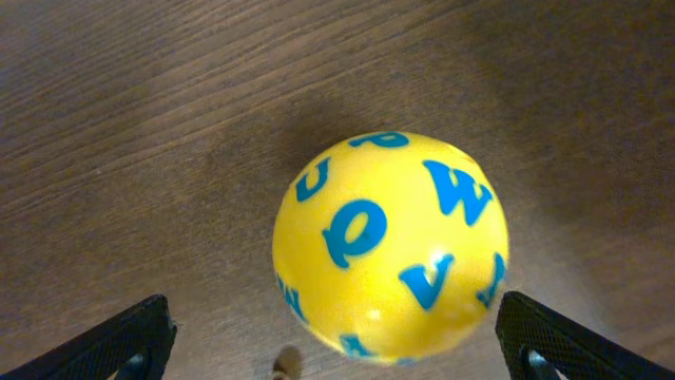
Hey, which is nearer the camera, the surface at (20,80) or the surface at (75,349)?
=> the surface at (75,349)
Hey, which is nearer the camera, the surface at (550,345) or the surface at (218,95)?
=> the surface at (550,345)
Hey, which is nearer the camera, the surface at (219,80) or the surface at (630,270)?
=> the surface at (630,270)
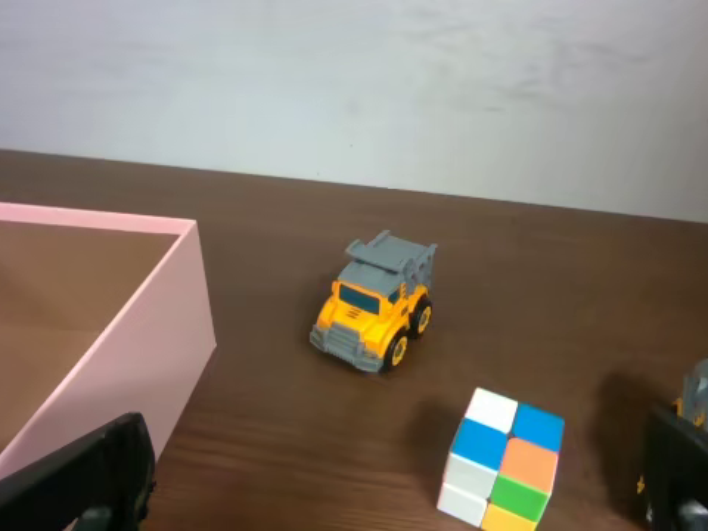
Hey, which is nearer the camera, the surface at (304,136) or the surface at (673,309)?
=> the surface at (673,309)
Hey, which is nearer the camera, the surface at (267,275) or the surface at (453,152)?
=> the surface at (267,275)
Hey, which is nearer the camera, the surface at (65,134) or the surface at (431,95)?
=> the surface at (431,95)
